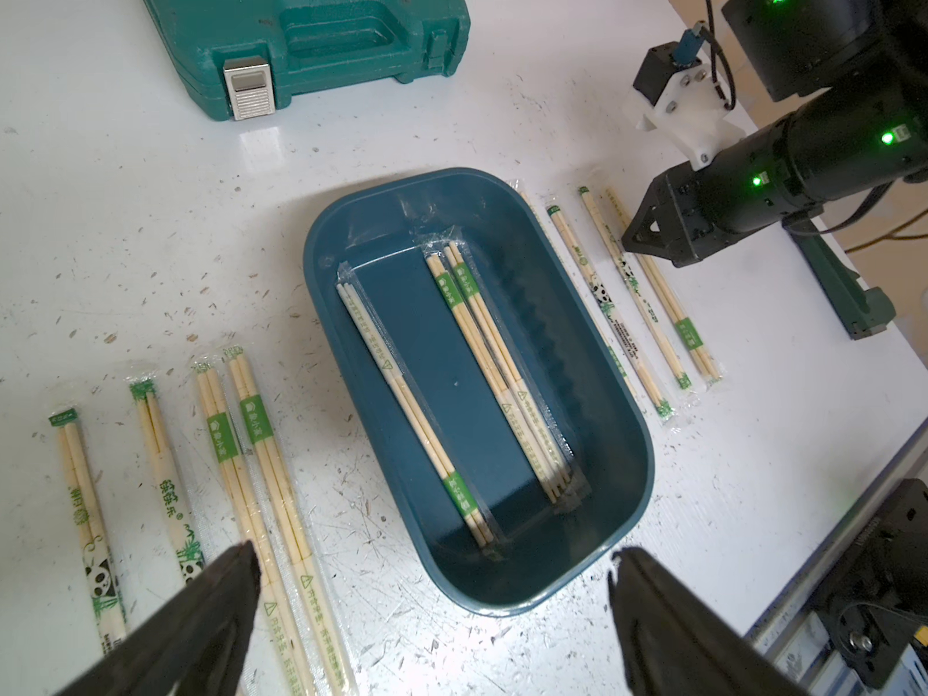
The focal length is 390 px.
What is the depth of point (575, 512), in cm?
26.7
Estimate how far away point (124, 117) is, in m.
0.286
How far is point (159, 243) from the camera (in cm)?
26.7
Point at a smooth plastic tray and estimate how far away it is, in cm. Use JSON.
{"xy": [366, 228], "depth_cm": 27.3}
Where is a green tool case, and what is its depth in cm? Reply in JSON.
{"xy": [324, 44], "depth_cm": 32.2}
